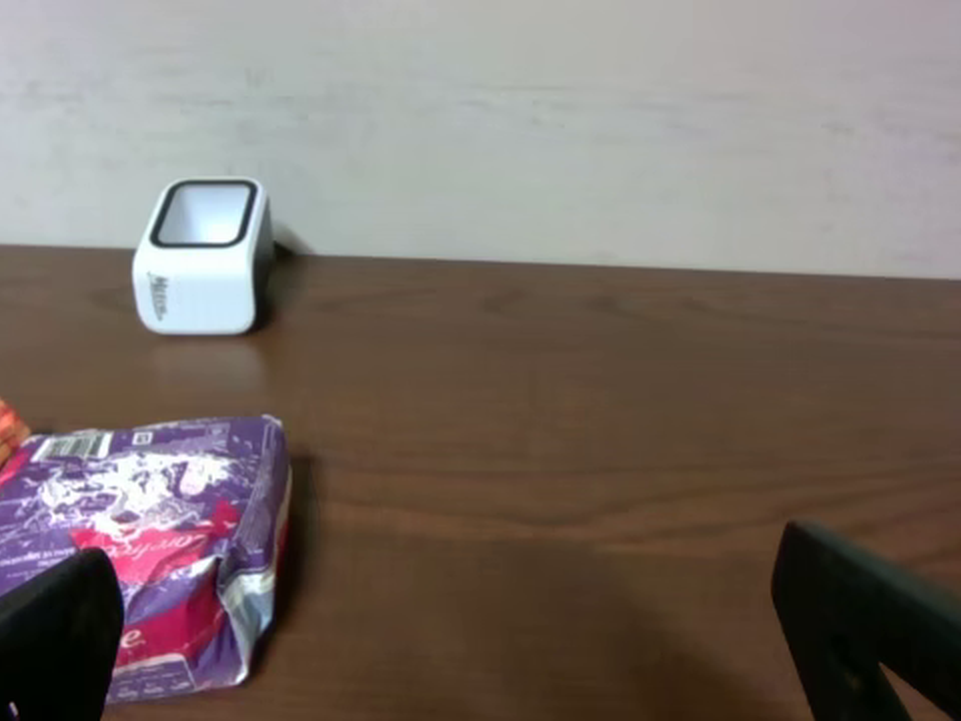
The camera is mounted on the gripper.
Input: how much further does the gripper need to advance to be level with the pouch at pixel (119, 529)
Measure in millimetres. Leave out the unit.
Output: 115
Input: Estimate the left/right move needed to align the gripper with the pouch at pixel (119, 529). Measure in millimetres.
Output: left 114
